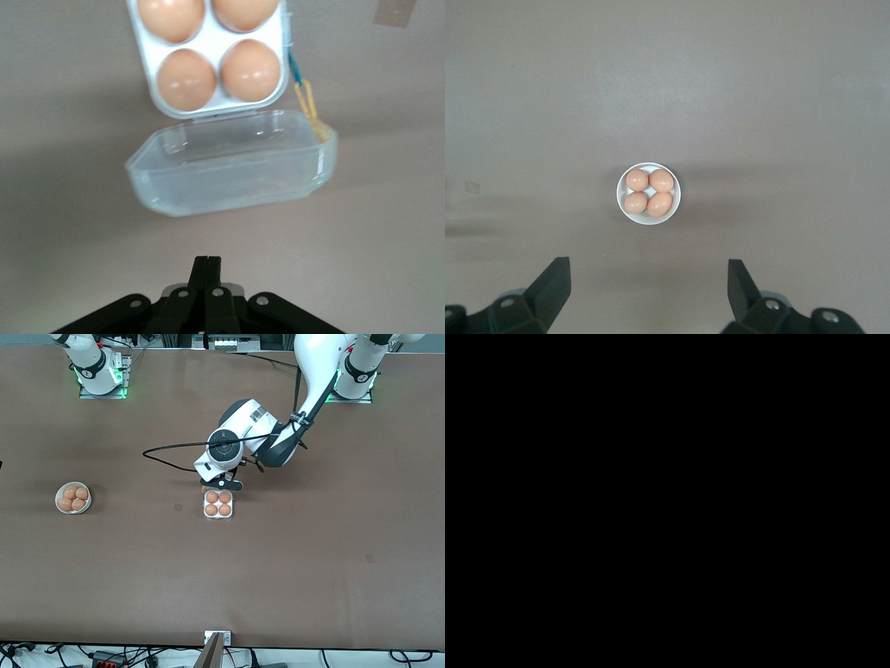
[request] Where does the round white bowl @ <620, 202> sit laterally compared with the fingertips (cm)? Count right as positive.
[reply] -7.7
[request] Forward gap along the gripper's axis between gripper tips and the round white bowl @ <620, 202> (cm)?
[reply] 33.9
